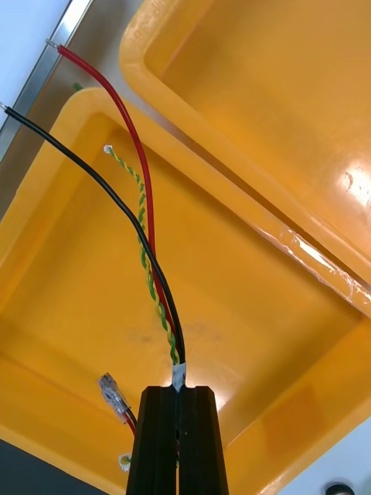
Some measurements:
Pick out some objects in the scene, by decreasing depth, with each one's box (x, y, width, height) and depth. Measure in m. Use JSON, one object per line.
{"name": "yellow plastic tray", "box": [0, 89, 371, 406], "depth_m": 0.323}
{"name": "yellow plastic tray", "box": [120, 0, 251, 284], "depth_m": 0.244}

